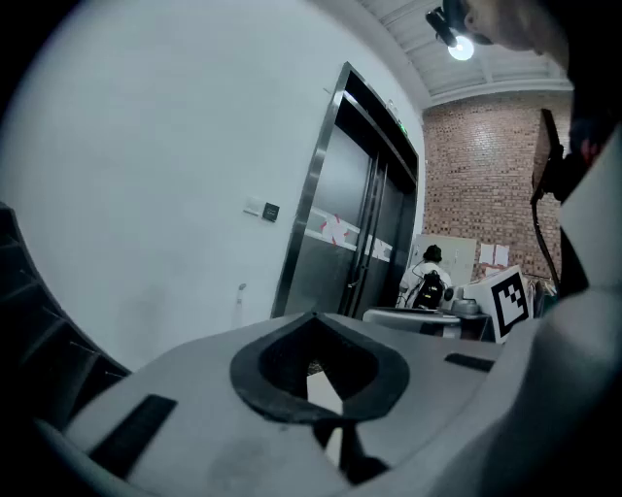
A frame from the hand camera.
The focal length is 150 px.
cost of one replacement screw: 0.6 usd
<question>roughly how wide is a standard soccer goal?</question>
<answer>a standard soccer goal is about 7.32 meters wide.</answer>
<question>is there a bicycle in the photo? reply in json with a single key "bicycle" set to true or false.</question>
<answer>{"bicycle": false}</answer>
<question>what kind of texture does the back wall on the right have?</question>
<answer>it has a brick texture.</answer>
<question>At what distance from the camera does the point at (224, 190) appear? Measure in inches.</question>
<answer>25.5</answer>
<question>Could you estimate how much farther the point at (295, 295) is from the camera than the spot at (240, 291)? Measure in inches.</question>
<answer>15.8</answer>
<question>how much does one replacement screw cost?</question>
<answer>0.6 usd</answer>
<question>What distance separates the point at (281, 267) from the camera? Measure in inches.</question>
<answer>34.7</answer>
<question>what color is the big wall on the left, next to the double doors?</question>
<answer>it's white.</answer>
